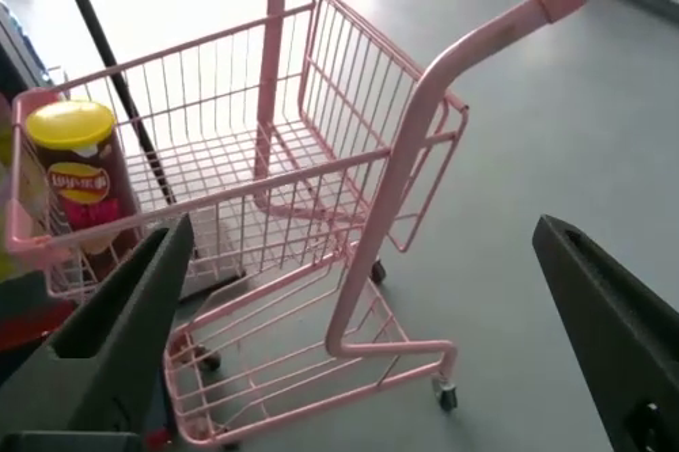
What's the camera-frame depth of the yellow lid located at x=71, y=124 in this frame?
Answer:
36.9 centimetres
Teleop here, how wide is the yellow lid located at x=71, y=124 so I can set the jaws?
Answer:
7.1 centimetres
